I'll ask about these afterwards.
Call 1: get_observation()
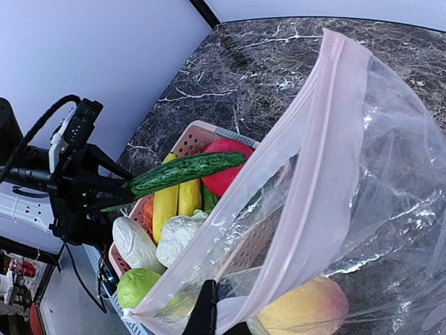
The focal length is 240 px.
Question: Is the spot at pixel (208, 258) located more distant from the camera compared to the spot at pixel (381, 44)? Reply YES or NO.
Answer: NO

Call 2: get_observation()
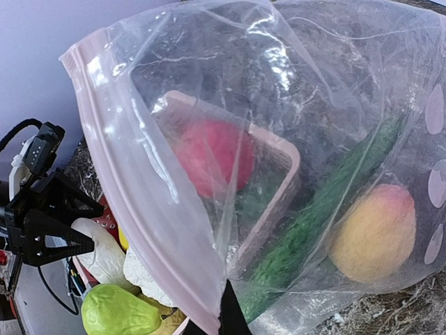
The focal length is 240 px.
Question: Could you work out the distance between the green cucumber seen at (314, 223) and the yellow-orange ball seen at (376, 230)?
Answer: 0.061 metres

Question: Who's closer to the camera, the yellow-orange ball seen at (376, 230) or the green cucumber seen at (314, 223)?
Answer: the yellow-orange ball

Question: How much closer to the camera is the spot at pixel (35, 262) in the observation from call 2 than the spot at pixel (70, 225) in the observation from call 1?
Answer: 0.241 metres

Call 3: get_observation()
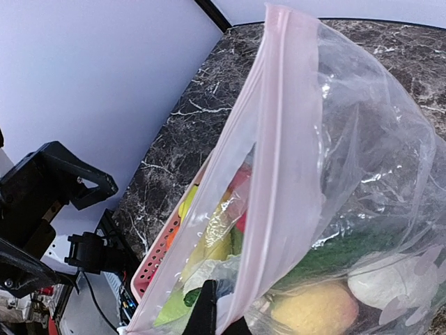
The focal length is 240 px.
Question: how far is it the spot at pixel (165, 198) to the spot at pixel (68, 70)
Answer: 0.405 metres

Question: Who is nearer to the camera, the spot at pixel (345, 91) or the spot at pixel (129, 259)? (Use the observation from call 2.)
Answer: the spot at pixel (129, 259)

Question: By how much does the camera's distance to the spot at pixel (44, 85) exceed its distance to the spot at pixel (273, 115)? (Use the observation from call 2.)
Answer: 0.146 metres

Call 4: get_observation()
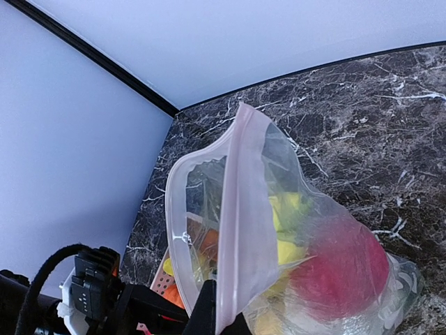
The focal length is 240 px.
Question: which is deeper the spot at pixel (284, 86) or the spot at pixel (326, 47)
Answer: the spot at pixel (284, 86)

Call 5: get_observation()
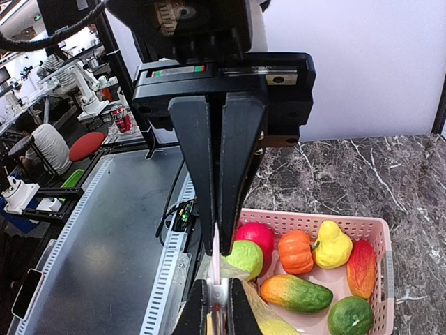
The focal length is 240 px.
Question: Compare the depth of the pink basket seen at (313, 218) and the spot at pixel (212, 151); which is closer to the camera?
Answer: the spot at pixel (212, 151)

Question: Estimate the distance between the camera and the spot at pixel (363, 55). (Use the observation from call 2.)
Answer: 0.280 metres

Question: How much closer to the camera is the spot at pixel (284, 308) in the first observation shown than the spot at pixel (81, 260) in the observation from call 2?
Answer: 0.070 metres

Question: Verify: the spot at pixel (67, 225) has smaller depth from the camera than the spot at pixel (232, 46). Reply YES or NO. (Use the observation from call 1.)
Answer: YES

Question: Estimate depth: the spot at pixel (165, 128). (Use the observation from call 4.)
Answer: 0.906 metres

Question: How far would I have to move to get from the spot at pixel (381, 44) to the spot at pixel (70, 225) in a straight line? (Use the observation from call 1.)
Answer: 0.736 metres

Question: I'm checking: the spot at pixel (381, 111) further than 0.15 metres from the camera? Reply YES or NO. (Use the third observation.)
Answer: YES

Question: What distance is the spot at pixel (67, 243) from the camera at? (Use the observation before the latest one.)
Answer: 0.608 metres

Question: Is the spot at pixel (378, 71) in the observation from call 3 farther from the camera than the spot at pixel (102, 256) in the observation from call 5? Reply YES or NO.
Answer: NO

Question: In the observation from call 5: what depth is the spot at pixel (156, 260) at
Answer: 0.485 metres

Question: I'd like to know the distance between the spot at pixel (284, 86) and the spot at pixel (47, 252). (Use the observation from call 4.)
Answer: 0.812 metres

